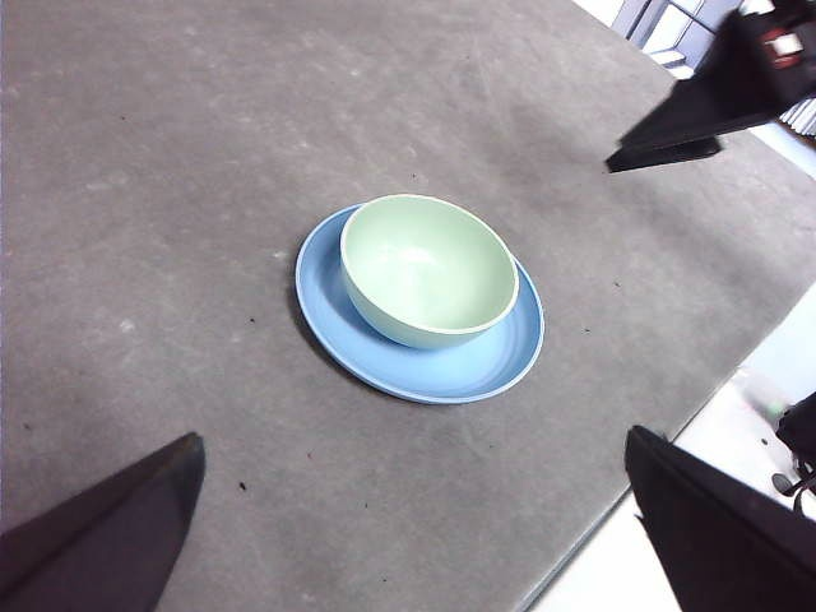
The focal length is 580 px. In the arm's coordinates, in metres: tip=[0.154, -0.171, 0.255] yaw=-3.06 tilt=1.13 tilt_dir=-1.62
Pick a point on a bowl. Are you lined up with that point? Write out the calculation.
Bowl: pixel (427, 270)
Spot straight below the gripper: below the image
Offset right in the image ~ 0.066 m
Offset up in the image ~ 0.295 m
Image right, in the arm's axes = (cos(yaw), sin(yaw)) = (cos(-3.06), sin(-3.06)) = (-0.997, -0.082)
Image up, in the arm's axes = (-sin(yaw), cos(yaw)) = (0.082, -0.997)
Move = offset right * image right + offset up * image up = 0.066 * (-0.997, -0.082) + 0.295 * (0.082, -0.997) = (-0.042, -0.300) m
Target = tip + move = (0.154, -0.171) + (-0.042, -0.300) = (0.112, -0.471) m
Distance to move = sqrt((-0.042)**2 + (-0.300)**2) = 0.303 m
Lined up (within 0.02 m)? 0.303 >= 0.02, so no
